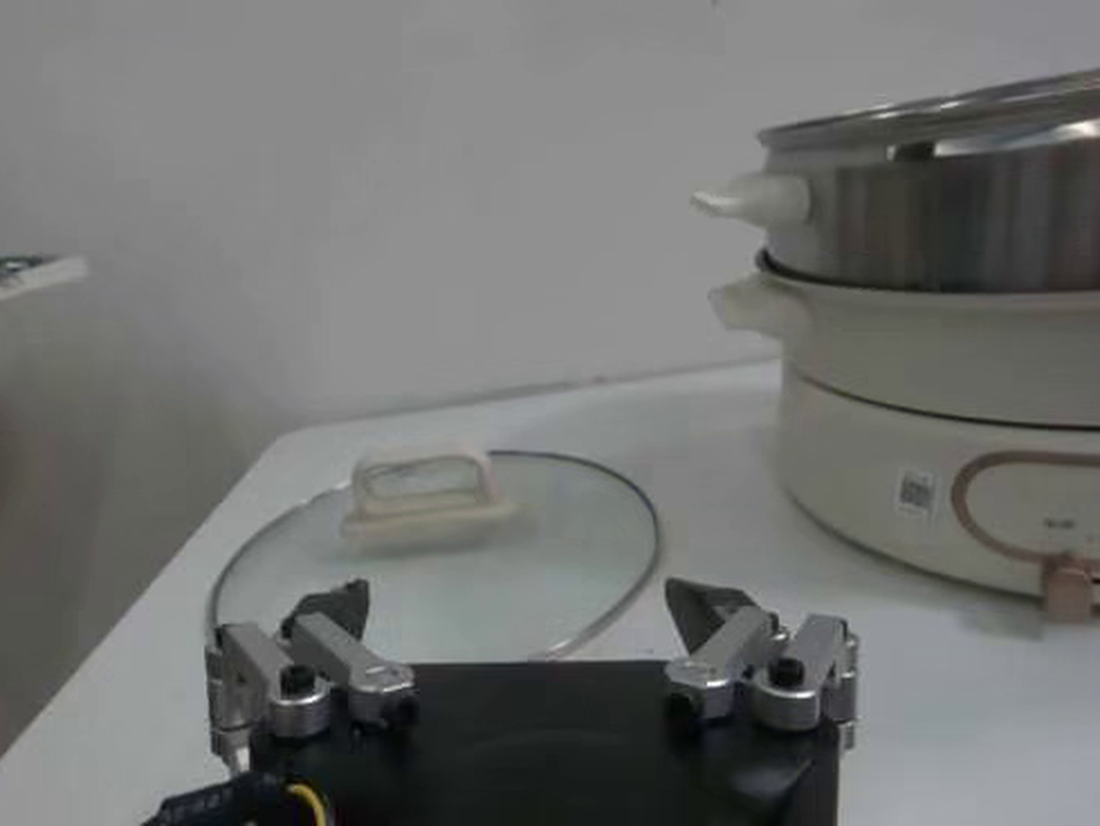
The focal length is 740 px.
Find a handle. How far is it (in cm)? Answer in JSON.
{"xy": [759, 198], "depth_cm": 37.3}
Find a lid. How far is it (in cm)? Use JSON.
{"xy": [501, 544], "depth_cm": 47.2}
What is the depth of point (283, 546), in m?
0.521
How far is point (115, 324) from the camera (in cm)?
76.4
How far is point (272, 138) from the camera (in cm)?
69.1
